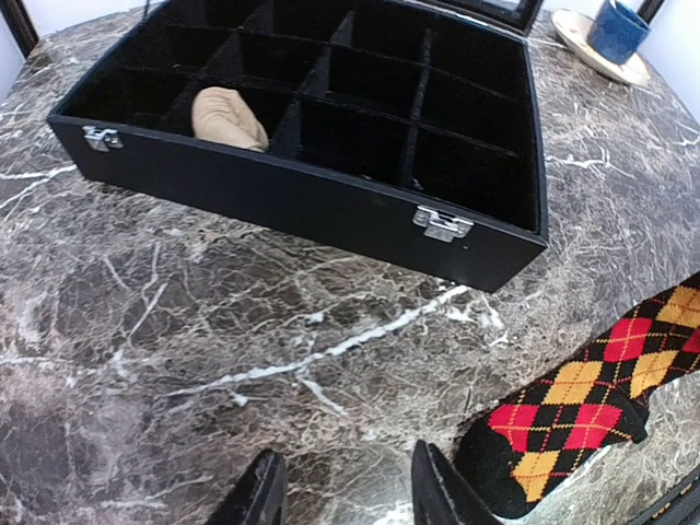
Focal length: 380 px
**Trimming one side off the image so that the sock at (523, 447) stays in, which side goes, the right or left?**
Left

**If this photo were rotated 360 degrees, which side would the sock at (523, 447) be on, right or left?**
Right

